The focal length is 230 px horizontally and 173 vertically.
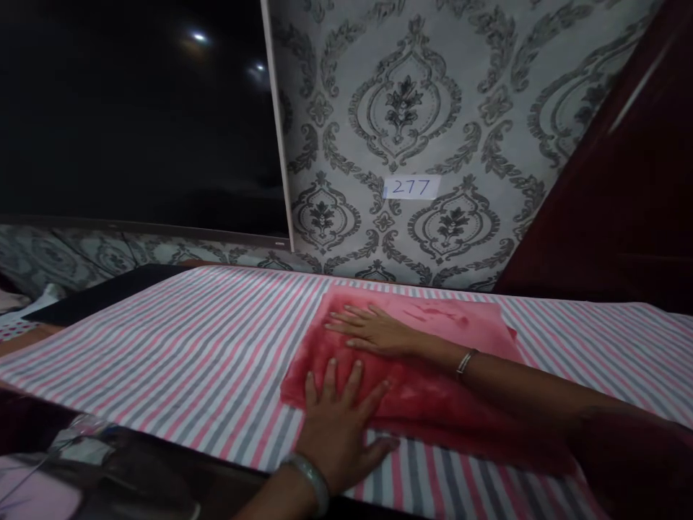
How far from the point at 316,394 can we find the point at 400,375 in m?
0.129

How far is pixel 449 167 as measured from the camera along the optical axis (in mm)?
536

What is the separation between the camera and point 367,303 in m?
0.497

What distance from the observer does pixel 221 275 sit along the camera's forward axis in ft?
2.306

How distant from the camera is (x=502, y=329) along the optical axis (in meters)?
0.434

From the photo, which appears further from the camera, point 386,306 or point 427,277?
point 427,277

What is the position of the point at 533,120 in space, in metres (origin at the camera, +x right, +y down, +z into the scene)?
(0.360, -0.353, 0.464)

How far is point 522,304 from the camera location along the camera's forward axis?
24.24 inches

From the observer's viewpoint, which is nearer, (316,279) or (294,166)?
(294,166)

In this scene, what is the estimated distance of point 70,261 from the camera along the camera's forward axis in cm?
105.3

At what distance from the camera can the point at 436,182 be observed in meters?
0.560

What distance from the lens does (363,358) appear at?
1.261 ft

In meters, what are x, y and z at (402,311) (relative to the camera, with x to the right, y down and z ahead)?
(0.115, 0.140, 0.484)

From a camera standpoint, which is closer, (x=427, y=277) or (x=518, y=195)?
(x=518, y=195)

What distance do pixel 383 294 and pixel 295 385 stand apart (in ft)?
0.929

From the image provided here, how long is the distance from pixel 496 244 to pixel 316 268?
535mm

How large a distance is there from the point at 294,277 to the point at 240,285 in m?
0.156

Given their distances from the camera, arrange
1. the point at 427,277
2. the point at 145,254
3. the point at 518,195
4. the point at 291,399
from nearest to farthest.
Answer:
the point at 291,399 → the point at 518,195 → the point at 427,277 → the point at 145,254

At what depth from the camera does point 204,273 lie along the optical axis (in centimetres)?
71.0

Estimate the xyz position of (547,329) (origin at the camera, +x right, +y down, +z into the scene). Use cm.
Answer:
(44.7, 20.4, 53.6)

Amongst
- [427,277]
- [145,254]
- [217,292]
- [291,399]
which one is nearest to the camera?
[291,399]

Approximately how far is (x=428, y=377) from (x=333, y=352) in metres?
0.151

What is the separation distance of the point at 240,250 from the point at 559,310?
3.113 feet
